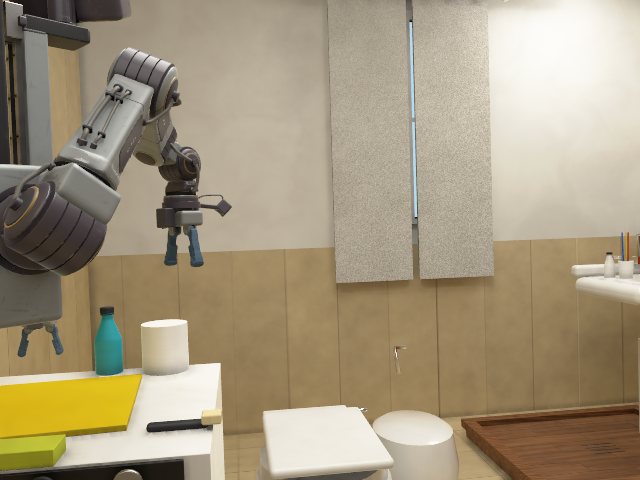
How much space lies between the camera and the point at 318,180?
3.411m

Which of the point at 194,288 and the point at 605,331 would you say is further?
the point at 605,331

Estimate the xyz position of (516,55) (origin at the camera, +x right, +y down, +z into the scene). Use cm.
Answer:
(118.1, -110.9, 355.9)

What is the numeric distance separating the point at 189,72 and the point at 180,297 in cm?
125.6

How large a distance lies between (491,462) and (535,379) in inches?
36.05

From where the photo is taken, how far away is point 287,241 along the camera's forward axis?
3.395 metres

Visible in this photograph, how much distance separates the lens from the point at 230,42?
3321 mm

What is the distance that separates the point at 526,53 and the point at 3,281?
11.391ft

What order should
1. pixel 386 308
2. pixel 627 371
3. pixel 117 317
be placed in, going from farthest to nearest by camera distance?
pixel 627 371 → pixel 386 308 → pixel 117 317

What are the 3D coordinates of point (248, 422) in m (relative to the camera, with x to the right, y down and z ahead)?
(-0.409, 1.045, 3.390)

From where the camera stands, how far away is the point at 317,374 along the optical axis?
3.439 metres

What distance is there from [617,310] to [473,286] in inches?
37.69

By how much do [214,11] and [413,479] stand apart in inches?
102.50

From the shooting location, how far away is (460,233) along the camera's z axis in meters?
3.445

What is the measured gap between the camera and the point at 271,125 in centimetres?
336.5

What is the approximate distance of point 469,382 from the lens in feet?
11.716

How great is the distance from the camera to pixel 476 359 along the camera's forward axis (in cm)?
357.3

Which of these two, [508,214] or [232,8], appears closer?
[232,8]

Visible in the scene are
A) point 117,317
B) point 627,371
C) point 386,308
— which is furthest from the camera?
point 627,371

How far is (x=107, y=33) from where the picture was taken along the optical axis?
3.227 m

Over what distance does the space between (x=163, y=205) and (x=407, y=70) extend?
101.72 inches

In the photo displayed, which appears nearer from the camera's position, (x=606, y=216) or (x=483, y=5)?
(x=483, y=5)

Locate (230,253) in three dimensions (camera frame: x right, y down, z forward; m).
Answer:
(-0.507, 0.076, 3.351)
